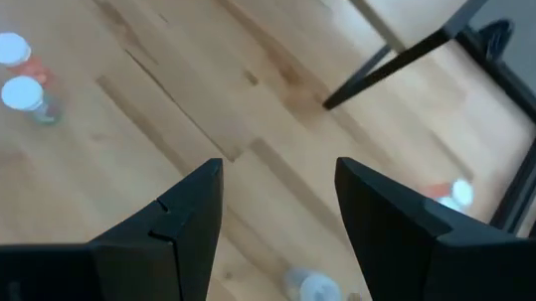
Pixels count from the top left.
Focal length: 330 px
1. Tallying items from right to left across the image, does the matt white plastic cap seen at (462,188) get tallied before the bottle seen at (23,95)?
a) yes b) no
a)
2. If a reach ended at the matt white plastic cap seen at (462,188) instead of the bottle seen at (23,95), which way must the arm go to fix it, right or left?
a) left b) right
a)
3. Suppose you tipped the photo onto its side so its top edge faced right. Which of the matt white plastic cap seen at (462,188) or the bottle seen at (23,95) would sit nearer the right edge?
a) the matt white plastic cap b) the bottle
b)
